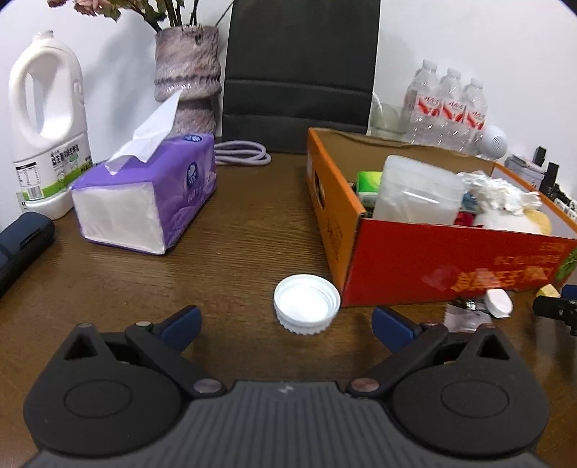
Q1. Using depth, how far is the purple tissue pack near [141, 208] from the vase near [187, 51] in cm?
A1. 36.2 centimetres

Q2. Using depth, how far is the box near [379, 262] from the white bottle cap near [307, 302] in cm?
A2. 5.1 centimetres

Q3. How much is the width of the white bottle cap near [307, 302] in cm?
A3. 4.1 centimetres

